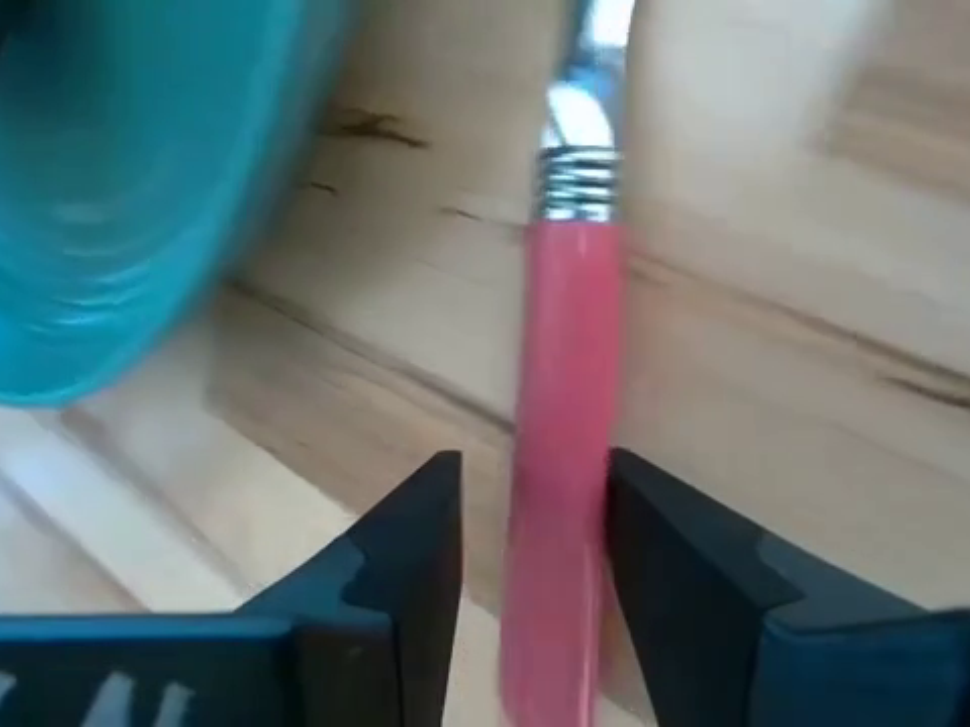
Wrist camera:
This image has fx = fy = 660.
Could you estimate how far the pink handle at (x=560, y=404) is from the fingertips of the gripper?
The pink handle at (x=560, y=404) is 0.8 inches away.

